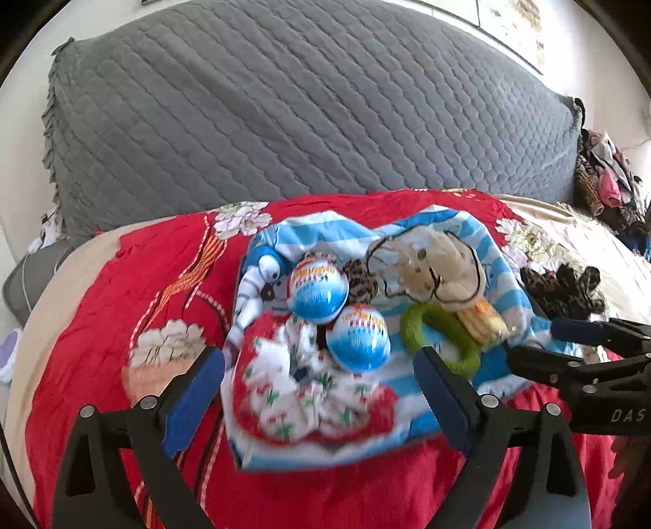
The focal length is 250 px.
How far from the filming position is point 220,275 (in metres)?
0.290

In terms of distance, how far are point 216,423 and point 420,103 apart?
27.89 inches

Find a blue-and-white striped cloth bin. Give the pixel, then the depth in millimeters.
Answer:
(444, 222), 282 millimeters

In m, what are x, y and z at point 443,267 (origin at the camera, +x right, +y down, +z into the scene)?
(0.095, -0.009, 0.180)

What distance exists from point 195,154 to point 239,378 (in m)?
0.477

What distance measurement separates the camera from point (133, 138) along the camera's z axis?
35.7 cm

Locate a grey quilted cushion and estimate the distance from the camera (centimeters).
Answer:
(309, 106), 43.8 centimeters

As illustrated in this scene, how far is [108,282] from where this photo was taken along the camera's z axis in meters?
0.259

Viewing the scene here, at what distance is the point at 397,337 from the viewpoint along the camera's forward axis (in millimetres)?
210

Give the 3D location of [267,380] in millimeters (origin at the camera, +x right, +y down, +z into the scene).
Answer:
(-33, 62, 142)

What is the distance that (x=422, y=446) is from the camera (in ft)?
0.483

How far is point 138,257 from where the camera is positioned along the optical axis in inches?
11.91

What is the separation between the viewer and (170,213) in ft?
1.544

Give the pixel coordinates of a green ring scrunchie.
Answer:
[444, 338]

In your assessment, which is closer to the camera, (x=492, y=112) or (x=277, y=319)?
(x=277, y=319)

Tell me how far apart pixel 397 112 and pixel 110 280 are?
2.145ft

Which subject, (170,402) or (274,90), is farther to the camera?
(274,90)

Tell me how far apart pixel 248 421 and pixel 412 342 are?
141 mm

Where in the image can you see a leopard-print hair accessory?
(566, 289)

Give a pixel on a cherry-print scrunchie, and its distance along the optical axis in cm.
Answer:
[309,403], 12.9 cm

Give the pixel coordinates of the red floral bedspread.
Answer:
[102,326]

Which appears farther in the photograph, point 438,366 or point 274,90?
point 274,90

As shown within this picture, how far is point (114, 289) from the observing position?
248 mm
